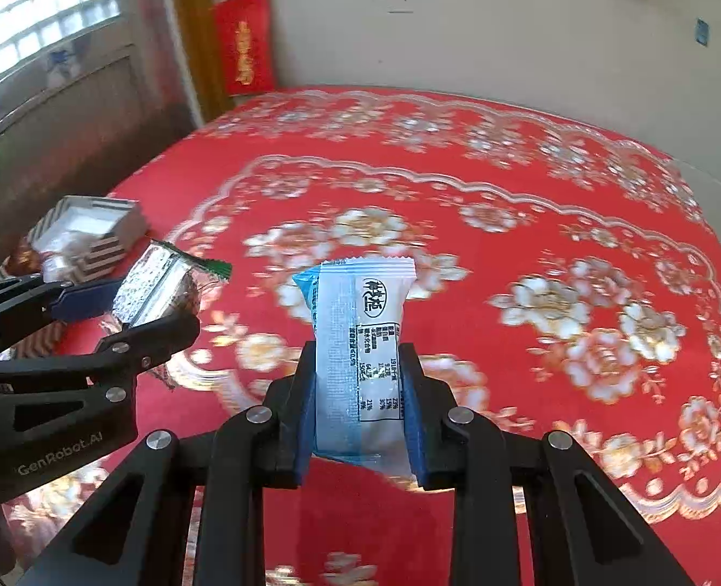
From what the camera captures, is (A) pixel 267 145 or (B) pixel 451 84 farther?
(B) pixel 451 84

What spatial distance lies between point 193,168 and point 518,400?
45.4 centimetres

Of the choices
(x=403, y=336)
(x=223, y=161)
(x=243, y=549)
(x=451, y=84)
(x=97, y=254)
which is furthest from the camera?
(x=451, y=84)

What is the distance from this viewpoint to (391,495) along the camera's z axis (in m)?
0.145

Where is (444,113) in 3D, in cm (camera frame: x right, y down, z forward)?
(13.0, -27.2, 44.5)

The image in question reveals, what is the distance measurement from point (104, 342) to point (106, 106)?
0.698 meters

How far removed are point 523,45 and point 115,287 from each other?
2.075 feet

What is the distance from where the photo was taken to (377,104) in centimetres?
48.8

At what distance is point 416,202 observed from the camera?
297 millimetres

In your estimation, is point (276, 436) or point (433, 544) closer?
point (276, 436)

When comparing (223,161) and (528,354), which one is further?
(223,161)

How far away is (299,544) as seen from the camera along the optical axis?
0.424ft

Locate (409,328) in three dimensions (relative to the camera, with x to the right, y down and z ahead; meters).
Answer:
(0.031, 0.023, 0.210)

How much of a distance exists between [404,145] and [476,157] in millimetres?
88

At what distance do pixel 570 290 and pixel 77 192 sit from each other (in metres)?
0.815

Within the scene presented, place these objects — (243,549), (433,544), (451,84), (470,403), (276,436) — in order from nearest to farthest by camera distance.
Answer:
(243,549) < (276,436) < (433,544) < (470,403) < (451,84)

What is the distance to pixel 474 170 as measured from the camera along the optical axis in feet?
1.080

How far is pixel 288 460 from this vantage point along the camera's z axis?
67mm

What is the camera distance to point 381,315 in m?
0.113

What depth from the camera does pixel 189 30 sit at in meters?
0.514

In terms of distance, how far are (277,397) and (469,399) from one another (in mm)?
126

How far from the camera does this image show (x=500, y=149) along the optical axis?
14.19 inches

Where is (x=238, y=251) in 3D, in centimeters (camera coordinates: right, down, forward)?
(-10.4, -3.5, 27.0)
